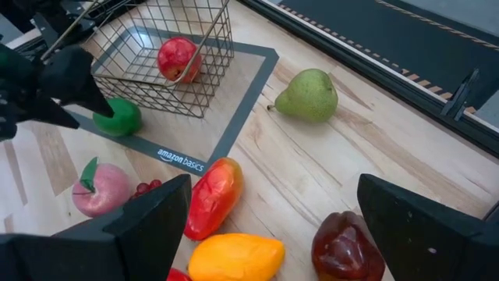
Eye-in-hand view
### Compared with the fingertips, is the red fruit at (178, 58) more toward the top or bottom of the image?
The red fruit at (178, 58) is closer to the top edge than the fingertips.

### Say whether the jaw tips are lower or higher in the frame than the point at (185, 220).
The jaw tips are higher in the frame.

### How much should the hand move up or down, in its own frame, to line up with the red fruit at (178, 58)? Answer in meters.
You'd move 0.036 m up.

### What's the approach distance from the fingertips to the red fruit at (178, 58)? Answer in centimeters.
Looks like 35.8 cm.

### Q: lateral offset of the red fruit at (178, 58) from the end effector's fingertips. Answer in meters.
0.136 m left.

